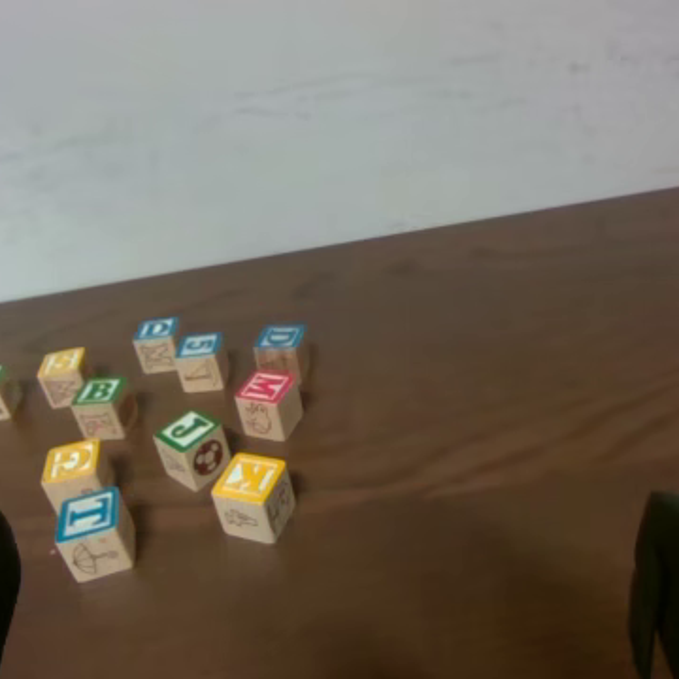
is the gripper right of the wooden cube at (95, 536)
Yep.
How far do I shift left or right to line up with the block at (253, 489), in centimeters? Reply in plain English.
Taken left-right from the claw, the block at (253, 489) is located 3.0 cm left.
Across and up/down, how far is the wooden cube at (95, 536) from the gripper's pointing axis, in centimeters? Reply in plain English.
The alignment correction needed for the wooden cube at (95, 536) in the gripper's own frame is 10.6 cm left and 13.8 cm down.
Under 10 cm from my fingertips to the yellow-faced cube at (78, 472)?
Nope.
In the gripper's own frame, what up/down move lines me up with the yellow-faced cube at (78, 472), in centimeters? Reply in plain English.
The up/down offset of the yellow-faced cube at (78, 472) from the tool axis, in the gripper's own frame, is 13.4 cm down.
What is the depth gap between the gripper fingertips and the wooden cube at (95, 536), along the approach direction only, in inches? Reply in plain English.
Counting only the direction the gripper points, the wooden cube at (95, 536) is ahead of the jaw tips by 6.1 in.
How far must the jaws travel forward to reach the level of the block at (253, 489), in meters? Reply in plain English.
For the fingertips to be even with the block at (253, 489), the arm must advance 0.171 m.
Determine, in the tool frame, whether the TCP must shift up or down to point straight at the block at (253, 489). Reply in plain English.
In the gripper's own frame, pointing straight at the block at (253, 489) requires the gripper to move down.
